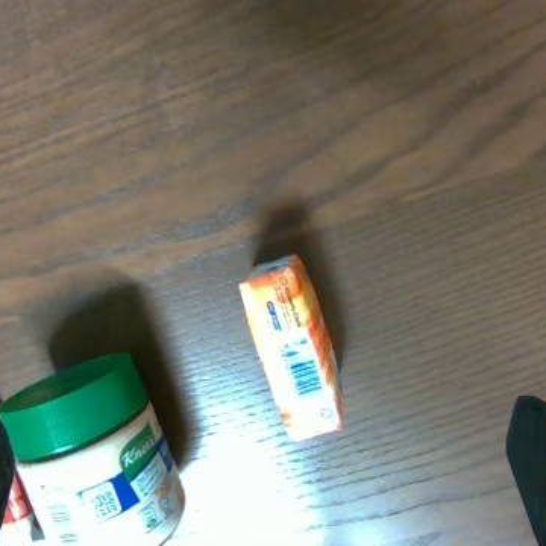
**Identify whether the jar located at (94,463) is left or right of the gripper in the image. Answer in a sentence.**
Relative to the gripper, the jar located at (94,463) is on the left.

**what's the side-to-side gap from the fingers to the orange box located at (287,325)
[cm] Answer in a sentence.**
The sideways correction needed to align the end effector with the orange box located at (287,325) is 1.6 centimetres to the right.

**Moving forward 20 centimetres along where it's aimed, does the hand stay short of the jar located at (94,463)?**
no

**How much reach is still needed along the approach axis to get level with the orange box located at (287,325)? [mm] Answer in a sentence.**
The gripper's remaining advance to be level with the orange box located at (287,325) is 106 millimetres.

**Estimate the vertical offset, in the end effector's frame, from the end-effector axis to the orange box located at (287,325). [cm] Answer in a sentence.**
In the tool frame, the vertical correction needed to align with the orange box located at (287,325) is 3.5 centimetres down.

